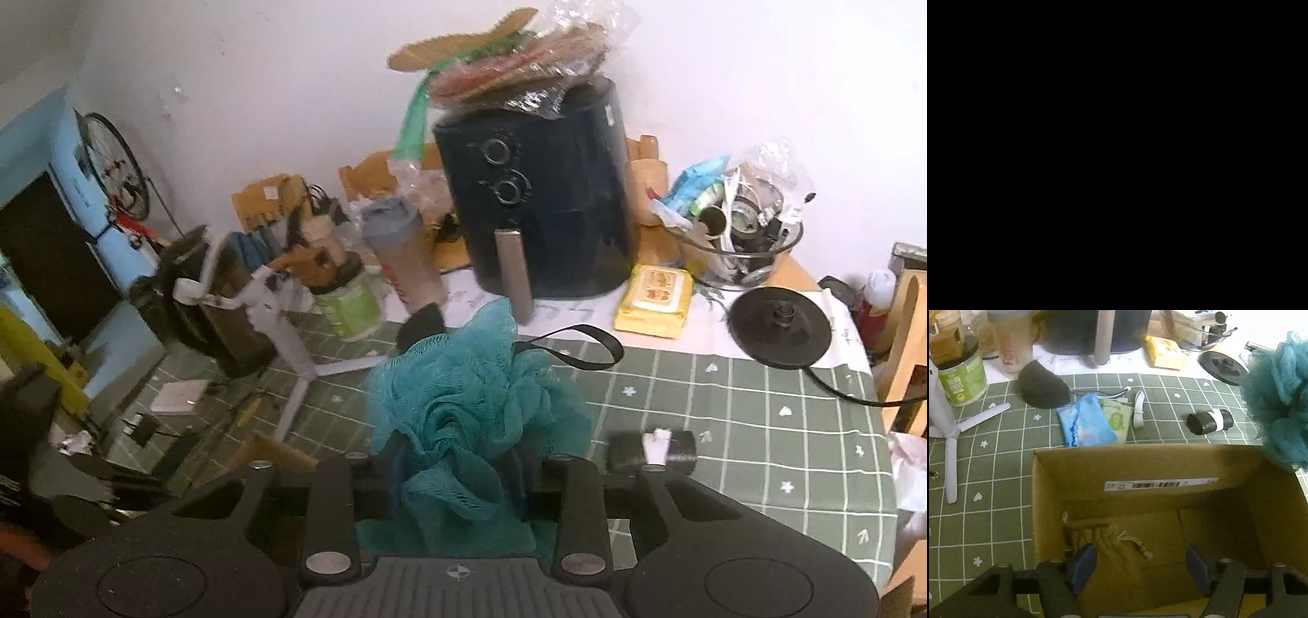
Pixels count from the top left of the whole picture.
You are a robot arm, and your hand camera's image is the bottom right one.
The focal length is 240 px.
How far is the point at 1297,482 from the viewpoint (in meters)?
0.212

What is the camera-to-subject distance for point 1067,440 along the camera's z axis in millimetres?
387

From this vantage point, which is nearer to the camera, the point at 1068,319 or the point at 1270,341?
the point at 1068,319

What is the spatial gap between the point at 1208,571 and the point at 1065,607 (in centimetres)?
6.2

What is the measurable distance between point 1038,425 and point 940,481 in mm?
204

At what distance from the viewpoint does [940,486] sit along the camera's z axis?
0.328 meters

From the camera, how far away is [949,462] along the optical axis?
33.4 centimetres

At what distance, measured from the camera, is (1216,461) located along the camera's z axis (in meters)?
0.237

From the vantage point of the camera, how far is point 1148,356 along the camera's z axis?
57.9cm

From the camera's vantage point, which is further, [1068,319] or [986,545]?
[1068,319]

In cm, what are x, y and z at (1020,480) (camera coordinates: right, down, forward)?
(-15.1, 2.1, 35.4)

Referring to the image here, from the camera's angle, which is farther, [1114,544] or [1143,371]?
[1143,371]

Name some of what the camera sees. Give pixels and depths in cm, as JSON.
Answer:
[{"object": "tan drawstring pouch", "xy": [1108, 546], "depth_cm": 30.7}, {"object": "cardboard box", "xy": [1288, 511], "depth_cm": 22.2}]

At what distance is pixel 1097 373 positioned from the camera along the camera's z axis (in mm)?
514

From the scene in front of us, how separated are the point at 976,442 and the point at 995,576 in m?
0.371

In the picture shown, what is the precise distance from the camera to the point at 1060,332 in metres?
0.482

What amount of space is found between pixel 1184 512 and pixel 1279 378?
0.795 feet

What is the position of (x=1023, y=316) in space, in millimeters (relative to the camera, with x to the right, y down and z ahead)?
(-180, -276, 366)
